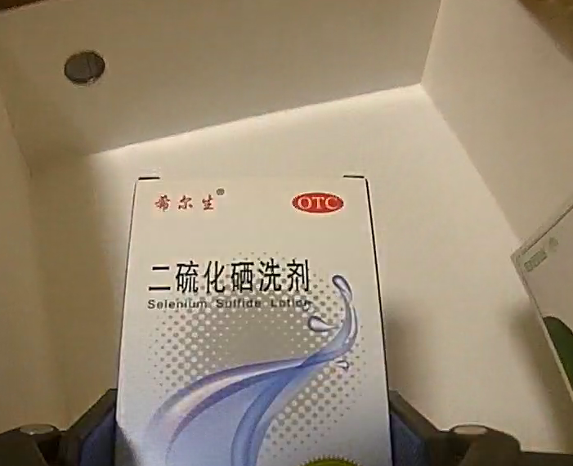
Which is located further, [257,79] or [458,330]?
[257,79]

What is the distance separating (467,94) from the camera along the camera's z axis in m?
0.325

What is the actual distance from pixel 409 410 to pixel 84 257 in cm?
20.7

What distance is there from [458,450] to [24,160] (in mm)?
278

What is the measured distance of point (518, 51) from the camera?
27.0 centimetres

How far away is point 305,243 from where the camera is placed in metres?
0.146

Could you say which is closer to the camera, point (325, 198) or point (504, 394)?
point (325, 198)

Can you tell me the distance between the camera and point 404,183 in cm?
32.6

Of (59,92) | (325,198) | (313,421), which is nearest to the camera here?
(313,421)

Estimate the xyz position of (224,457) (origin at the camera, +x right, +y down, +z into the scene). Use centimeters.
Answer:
(-1.3, 4.6, 12.0)

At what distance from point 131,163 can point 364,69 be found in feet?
0.467

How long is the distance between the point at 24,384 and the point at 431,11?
0.278 metres

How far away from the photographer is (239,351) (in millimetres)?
131

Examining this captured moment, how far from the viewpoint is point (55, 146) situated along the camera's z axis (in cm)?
30.9

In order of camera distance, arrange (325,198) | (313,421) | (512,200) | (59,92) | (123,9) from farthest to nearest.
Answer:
1. (512,200)
2. (59,92)
3. (123,9)
4. (325,198)
5. (313,421)

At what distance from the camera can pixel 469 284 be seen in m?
0.293

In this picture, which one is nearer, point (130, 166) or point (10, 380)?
point (10, 380)

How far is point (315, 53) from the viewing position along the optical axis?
1.054ft

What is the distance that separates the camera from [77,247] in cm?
29.0

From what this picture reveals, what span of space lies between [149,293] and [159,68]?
0.613ft

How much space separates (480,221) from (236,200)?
201 mm

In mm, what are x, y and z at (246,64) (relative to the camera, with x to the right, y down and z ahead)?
(-20, -88, 312)

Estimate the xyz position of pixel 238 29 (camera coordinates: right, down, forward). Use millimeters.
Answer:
(-23, -101, 290)
